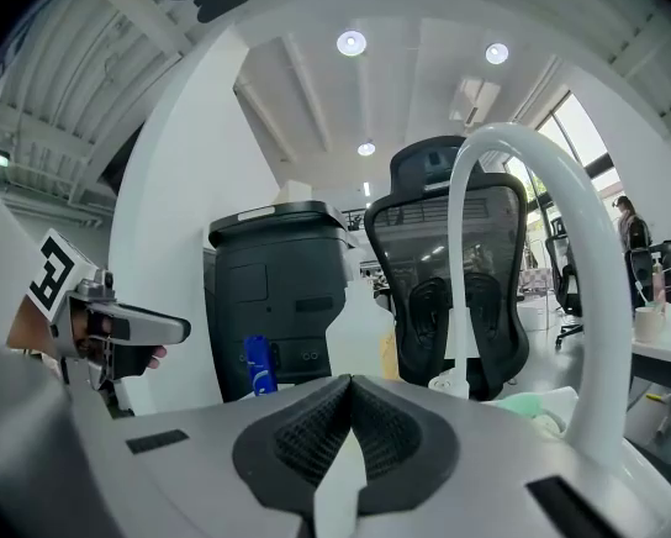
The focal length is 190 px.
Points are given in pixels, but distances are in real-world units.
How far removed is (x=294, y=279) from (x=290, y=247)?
4.20 inches

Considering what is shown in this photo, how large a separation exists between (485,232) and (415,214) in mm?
222

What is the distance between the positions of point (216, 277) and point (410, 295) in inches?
28.27

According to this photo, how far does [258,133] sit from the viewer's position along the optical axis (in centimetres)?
487.2

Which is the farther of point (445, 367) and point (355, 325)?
point (445, 367)

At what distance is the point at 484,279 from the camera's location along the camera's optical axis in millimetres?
484

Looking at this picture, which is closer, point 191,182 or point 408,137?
point 191,182

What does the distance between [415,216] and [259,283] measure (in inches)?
21.37

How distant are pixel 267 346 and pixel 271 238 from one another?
373mm

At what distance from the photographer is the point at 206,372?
19.68 inches

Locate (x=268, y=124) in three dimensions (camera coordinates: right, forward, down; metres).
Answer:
(-2.031, 4.676, -4.296)

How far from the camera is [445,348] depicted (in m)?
0.47

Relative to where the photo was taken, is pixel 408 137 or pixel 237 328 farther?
pixel 408 137

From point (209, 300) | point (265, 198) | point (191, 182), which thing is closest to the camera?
point (191, 182)

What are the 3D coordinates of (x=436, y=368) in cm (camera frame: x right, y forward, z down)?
(30.6, 47.8, 30.4)

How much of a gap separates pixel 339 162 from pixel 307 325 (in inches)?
276.43

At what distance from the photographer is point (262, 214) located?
562 mm

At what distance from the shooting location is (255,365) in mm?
342

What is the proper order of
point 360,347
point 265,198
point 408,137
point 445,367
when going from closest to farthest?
point 360,347
point 445,367
point 265,198
point 408,137

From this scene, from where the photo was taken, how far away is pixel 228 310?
24.22 inches

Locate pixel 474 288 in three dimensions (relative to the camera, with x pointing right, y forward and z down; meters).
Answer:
(0.438, 0.498, 0.056)

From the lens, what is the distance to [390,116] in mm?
4522

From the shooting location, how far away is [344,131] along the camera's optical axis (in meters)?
5.14
